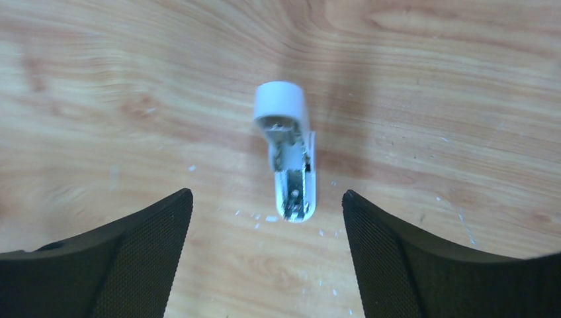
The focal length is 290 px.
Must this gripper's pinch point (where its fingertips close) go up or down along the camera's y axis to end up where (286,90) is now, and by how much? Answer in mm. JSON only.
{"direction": "up", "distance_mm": 48}

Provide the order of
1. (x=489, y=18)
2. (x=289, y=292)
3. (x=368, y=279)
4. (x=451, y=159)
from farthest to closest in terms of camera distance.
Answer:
1. (x=289, y=292)
2. (x=451, y=159)
3. (x=489, y=18)
4. (x=368, y=279)

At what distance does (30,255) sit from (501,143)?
22.0cm

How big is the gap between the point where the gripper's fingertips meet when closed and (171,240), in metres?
0.051

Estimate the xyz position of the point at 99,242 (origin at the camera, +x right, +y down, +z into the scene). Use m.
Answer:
(-0.049, 0.023, 0.077)

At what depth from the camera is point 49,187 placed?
9.54 inches

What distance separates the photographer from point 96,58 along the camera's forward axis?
0.655 feet

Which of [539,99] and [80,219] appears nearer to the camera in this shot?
[539,99]

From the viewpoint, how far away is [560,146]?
0.546 feet

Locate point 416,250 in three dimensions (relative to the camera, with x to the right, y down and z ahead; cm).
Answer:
(3.6, 2.4, 7.3)

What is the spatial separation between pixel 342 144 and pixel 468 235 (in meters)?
0.107

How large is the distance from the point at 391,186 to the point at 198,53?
0.510ft

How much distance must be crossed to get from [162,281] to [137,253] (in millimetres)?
27

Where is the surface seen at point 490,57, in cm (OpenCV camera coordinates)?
(12.0, -5.6, 15.9)

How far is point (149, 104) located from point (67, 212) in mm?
135

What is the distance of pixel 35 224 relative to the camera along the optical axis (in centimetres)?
25.9

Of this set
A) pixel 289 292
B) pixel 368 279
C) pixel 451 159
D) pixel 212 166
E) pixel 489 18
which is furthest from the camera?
pixel 289 292

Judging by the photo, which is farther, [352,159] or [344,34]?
[352,159]

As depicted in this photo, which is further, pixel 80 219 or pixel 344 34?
pixel 80 219

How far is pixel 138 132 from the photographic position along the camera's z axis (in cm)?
21.2

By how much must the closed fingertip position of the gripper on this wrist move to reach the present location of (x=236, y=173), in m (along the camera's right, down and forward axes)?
(-0.024, -0.008, 0.059)

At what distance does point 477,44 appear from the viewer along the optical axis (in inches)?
6.22

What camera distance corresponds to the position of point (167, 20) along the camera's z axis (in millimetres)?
183

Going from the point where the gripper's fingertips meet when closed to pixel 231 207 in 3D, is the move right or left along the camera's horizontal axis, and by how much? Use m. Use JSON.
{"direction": "left", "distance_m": 0.029}

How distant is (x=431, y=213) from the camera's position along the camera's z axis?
0.629 ft

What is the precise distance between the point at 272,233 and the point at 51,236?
21.0 cm

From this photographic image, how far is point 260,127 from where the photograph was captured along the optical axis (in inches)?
5.32
